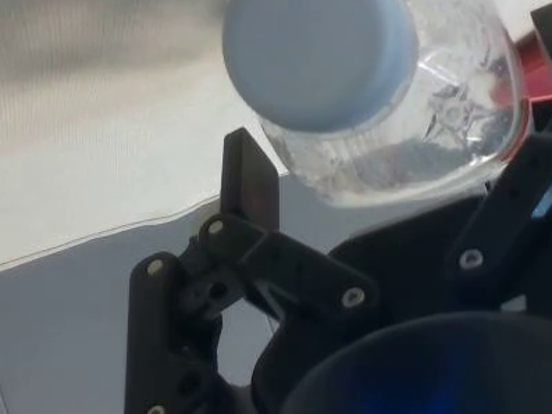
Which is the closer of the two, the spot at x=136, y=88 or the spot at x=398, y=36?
The spot at x=398, y=36.
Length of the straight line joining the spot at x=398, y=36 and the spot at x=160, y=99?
0.159 metres.
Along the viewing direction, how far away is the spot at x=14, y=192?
0.370 metres.
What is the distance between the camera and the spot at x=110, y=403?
1.254 metres.
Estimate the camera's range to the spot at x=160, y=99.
0.291 metres.
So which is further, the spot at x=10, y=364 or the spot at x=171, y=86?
The spot at x=10, y=364.
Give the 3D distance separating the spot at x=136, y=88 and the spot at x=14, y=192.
0.129 metres.
